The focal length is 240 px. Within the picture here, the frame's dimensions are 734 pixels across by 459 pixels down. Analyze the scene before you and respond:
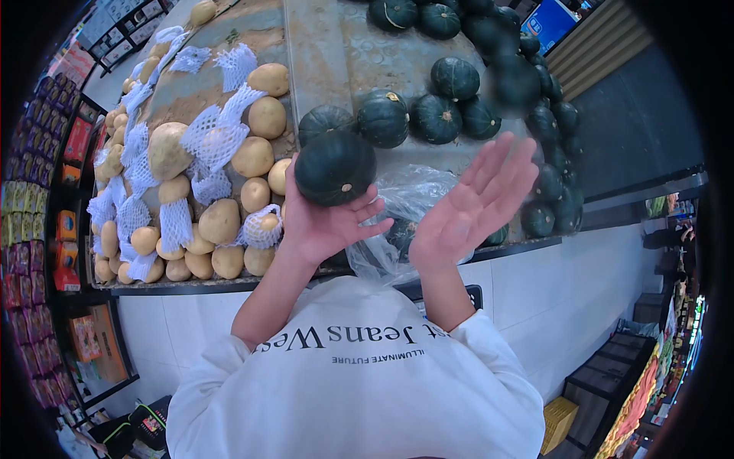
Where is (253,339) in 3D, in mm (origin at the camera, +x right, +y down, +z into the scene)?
(-150, 143, 303)

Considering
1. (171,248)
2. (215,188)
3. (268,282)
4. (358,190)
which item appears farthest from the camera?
(215,188)

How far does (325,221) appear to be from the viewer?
288mm

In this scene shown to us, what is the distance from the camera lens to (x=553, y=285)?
1531 millimetres

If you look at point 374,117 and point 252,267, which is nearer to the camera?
point 374,117

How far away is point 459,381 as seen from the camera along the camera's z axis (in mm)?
186

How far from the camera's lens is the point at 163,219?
334 millimetres

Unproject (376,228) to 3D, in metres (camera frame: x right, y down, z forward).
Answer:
(0.028, -0.017, 0.304)

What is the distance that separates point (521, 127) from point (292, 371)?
2.177 feet

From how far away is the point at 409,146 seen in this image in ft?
1.360

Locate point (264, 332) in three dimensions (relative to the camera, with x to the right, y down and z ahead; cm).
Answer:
(-12.8, 12.8, 29.9)

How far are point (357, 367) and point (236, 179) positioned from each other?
15.58 inches

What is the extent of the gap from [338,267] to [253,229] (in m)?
0.168

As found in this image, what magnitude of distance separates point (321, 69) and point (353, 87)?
0.068 meters

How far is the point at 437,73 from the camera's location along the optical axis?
0.314 meters

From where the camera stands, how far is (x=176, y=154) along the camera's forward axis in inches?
11.33

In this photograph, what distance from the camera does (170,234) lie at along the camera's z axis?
33.6cm

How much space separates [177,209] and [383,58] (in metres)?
0.481

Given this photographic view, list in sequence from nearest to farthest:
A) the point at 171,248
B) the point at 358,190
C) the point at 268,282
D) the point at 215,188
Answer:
the point at 358,190 < the point at 268,282 < the point at 171,248 < the point at 215,188

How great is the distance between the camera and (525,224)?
1.637 ft

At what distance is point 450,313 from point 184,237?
0.449m

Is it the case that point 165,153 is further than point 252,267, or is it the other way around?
point 252,267
